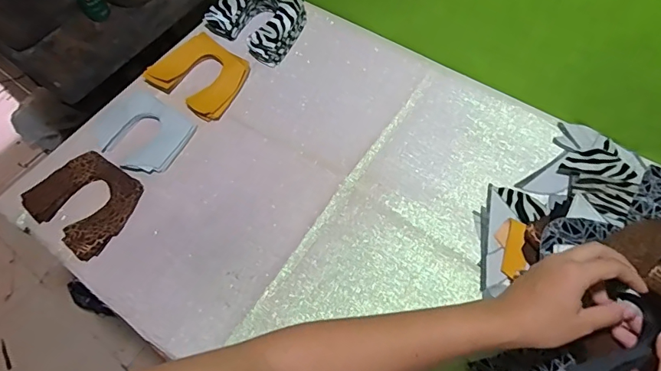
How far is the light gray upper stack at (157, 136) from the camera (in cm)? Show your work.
Endpoints: (103, 109), (175, 159)
Actual size ~ 14.3 cm
Apparent size = sqrt((175 - 103)**2 + (159 - 109)**2) = 88 px
Focal length ~ 450 px
Depth = focal length * actual size / apparent size = 450 * 14.3 / 88 = 73.1 cm
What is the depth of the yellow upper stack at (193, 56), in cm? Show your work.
Endpoints: (166, 54), (234, 100)
Actual size ~ 14.2 cm
Apparent size = sqrt((234 - 166)**2 + (100 - 54)**2) = 82 px
Depth = focal length * actual size / apparent size = 450 * 14.2 / 82 = 77.9 cm
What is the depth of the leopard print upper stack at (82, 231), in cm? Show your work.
Endpoints: (53, 171), (121, 231)
Actual size ~ 13.5 cm
Apparent size = sqrt((121 - 53)**2 + (231 - 171)**2) = 91 px
Depth = focal length * actual size / apparent size = 450 * 13.5 / 91 = 66.8 cm
